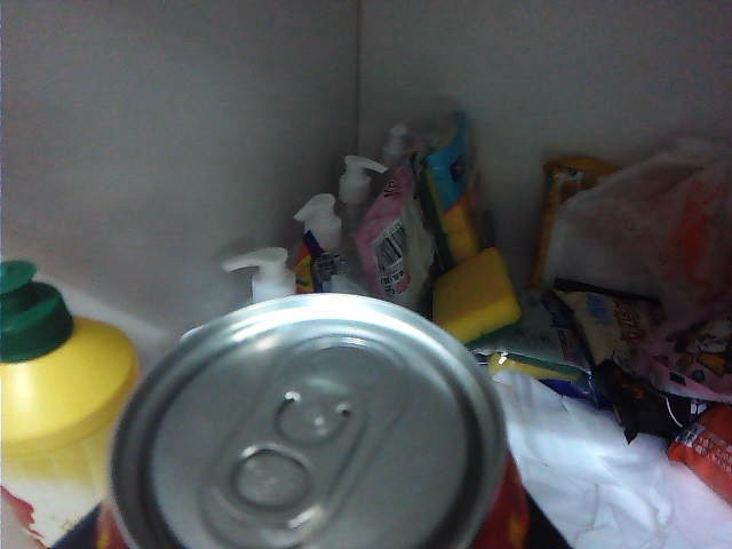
Would you say pixel (x=371, y=93) lies more than 73 centimetres from where the camera is? Reply YES or NO.
Answer:
NO
Which lies at the greater depth: pixel (x=104, y=20) or pixel (x=48, y=286)?
Answer:
The farther one is pixel (x=104, y=20).
nearer the camera? pixel (x=655, y=360) or pixel (x=79, y=205)
Answer:
Looks like pixel (x=79, y=205).
When you look at this picture and think about how far things are from the camera, which would you say is nearer, pixel (x=606, y=366) or pixel (x=191, y=204)?
Answer:
Pixel (x=191, y=204) is the nearer one.
Checking: how far is pixel (x=48, y=286) from pixel (x=606, y=366)?
Answer:
Straight line: 37 centimetres.
What is the Euclidean distance between pixel (x=191, y=204) and pixel (x=371, y=93)?
Answer:
30 centimetres
What's the length of the vector from pixel (x=655, y=360) to pixel (x=104, y=20)?
Answer:
Approximately 40 centimetres.
